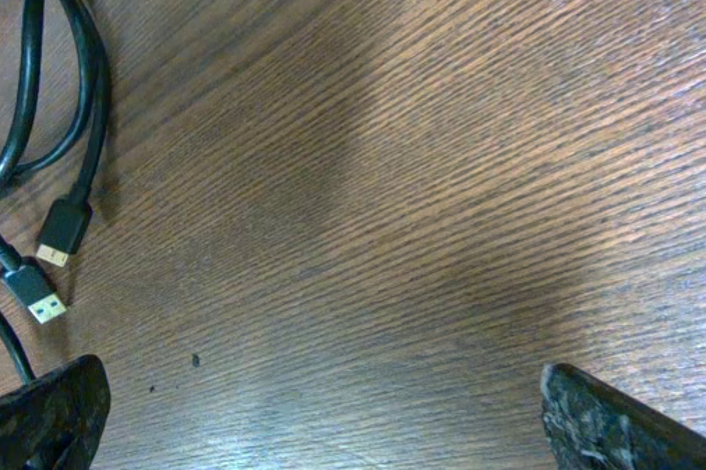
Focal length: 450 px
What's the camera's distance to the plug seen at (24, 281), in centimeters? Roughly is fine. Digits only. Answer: 21
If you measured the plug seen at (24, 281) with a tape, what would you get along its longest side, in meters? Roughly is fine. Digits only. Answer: 0.03
